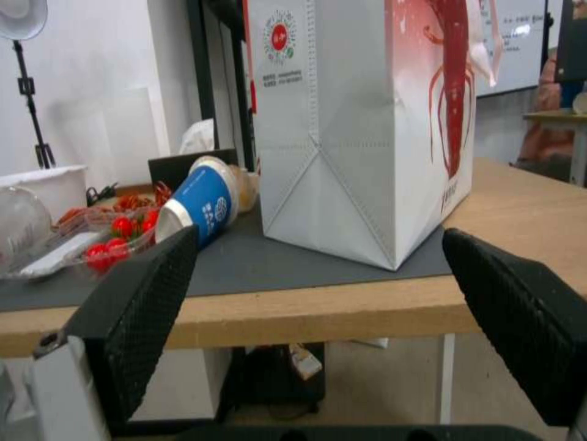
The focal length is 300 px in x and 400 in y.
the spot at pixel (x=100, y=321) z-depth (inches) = 2.7
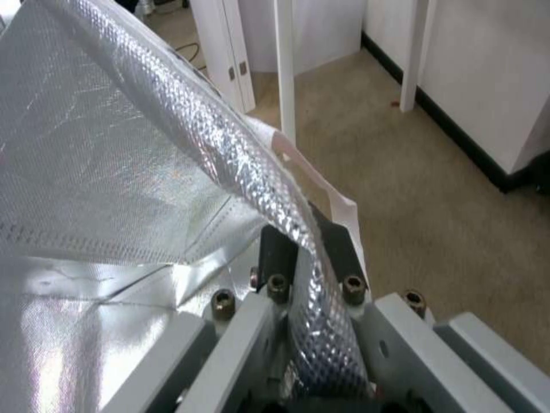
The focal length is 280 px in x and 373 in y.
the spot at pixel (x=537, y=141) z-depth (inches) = 31.3
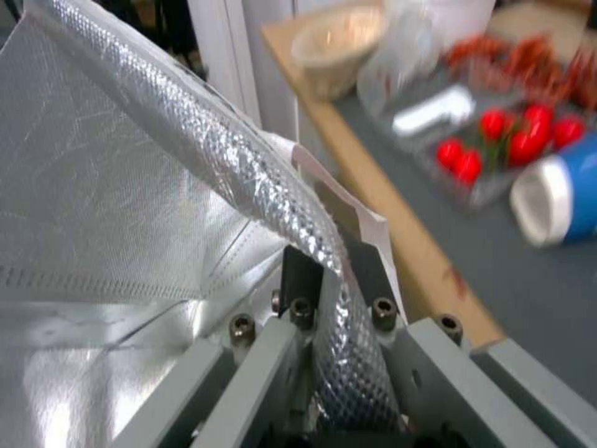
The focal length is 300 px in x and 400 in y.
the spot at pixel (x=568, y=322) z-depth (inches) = 9.6
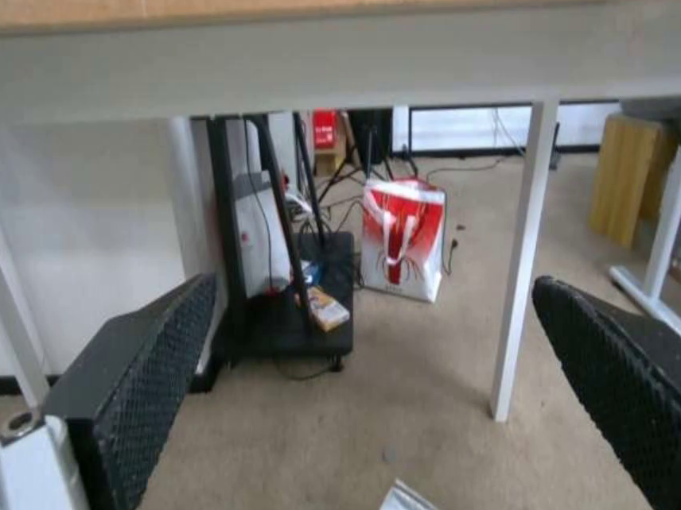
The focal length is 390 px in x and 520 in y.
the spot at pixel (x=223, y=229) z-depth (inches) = 41.3
